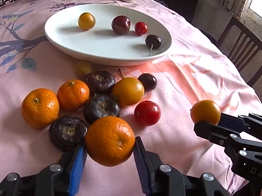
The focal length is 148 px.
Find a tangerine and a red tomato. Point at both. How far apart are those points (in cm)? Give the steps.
Tangerine: at (109, 141), depth ~ 10.1 cm
Red tomato: at (147, 113), depth ~ 15.9 cm
Difference in the image plane ~ 4.4 cm
Depth difference = 15.9 - 10.1 = 5.8 cm
Distance = sqrt(difference in the image plane**2 + depth difference**2) = sqrt(4.4**2 + 5.8**2) = 7.3 cm
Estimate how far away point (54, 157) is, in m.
0.14
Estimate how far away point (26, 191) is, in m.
0.06
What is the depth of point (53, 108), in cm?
14.6
